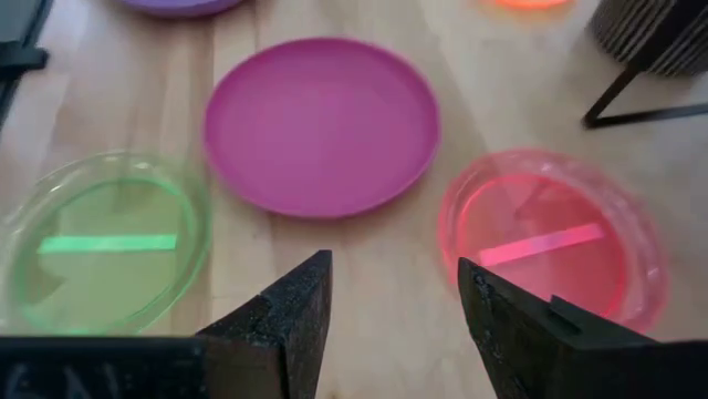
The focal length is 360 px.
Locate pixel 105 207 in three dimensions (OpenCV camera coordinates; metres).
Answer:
(-0.195, 0.006, 0.276)

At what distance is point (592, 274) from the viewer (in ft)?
0.834

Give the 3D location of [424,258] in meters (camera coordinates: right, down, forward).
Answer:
(0.050, 0.042, 0.259)

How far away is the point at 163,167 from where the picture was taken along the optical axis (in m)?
0.294

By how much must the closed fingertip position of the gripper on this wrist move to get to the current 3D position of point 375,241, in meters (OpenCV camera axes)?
(0.004, 0.011, 0.157)

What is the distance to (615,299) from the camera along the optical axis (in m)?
0.245

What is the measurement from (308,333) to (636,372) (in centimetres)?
5.7

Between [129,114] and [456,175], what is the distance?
0.296m

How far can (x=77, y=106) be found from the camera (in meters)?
0.328

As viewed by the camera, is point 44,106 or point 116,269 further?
point 44,106

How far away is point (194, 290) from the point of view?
245 mm

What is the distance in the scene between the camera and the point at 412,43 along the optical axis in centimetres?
37.7

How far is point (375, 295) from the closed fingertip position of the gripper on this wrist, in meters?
0.144

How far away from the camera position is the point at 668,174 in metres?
0.299

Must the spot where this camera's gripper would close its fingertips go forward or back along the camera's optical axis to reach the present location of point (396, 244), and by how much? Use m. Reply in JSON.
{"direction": "forward", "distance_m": 0.155}

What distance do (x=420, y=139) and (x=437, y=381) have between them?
180 mm

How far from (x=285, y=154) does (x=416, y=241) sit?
12.6 cm

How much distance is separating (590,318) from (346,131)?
0.857ft

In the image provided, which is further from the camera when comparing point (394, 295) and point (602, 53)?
point (602, 53)

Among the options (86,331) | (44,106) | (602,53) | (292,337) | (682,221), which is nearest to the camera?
(292,337)

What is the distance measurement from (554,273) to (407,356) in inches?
4.82

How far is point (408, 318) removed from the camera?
23.8 cm

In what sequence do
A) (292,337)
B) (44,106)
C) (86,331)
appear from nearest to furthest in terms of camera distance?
(292,337) < (86,331) < (44,106)

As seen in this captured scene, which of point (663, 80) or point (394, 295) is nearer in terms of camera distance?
point (394, 295)

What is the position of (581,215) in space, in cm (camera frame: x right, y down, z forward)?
(17.7, 1.2, 27.8)

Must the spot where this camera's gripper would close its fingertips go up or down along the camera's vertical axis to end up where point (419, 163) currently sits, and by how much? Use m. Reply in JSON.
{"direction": "up", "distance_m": 0.047}

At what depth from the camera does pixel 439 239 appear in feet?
0.875
